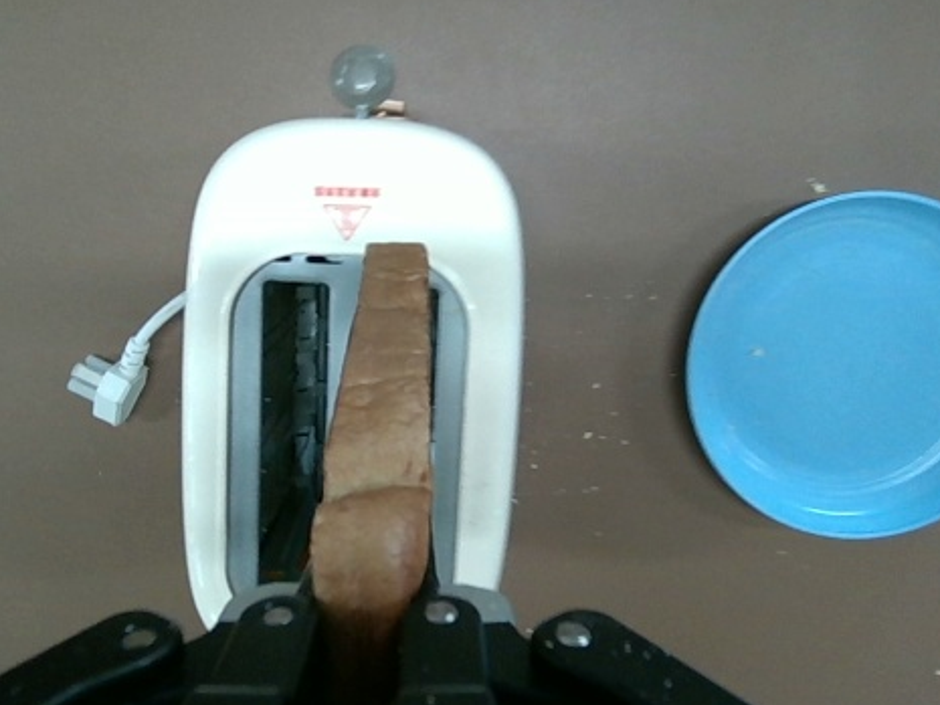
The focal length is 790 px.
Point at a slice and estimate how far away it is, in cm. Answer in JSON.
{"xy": [383, 441], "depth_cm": 14.5}
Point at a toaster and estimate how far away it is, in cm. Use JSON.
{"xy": [482, 289], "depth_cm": 29.1}
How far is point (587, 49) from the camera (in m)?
0.43
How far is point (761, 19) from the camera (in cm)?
43.4
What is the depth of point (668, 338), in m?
0.45
